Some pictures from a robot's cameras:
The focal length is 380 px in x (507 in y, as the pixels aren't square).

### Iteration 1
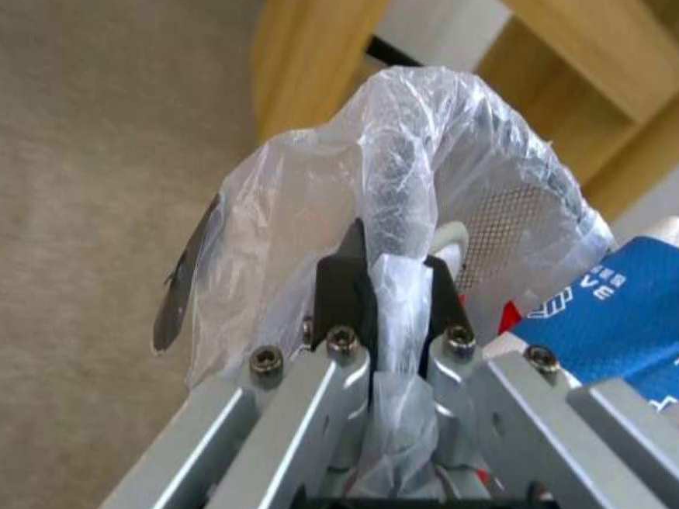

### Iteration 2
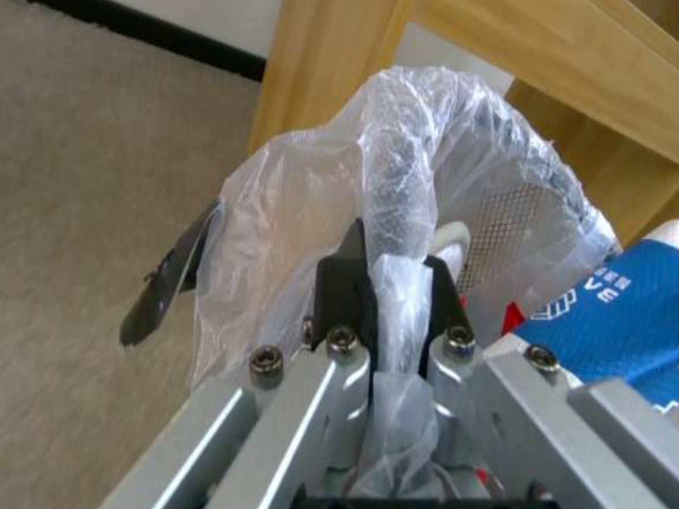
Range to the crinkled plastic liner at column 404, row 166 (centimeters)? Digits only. 11.2
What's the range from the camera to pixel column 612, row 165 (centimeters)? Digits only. 66.6
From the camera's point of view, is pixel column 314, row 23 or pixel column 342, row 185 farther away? pixel column 314, row 23
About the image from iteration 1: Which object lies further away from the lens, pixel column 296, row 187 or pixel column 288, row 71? pixel column 288, row 71
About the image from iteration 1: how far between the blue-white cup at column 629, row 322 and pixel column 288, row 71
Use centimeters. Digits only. 55.8
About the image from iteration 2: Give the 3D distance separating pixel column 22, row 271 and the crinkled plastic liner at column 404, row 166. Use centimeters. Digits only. 56.5
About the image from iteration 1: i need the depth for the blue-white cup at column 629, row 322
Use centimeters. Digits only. 16.9
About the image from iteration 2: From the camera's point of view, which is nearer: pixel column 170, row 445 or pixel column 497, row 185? pixel column 170, row 445
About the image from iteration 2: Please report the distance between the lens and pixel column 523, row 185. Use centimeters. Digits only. 19.1
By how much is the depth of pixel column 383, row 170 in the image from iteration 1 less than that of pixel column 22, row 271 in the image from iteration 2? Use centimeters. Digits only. 36.6
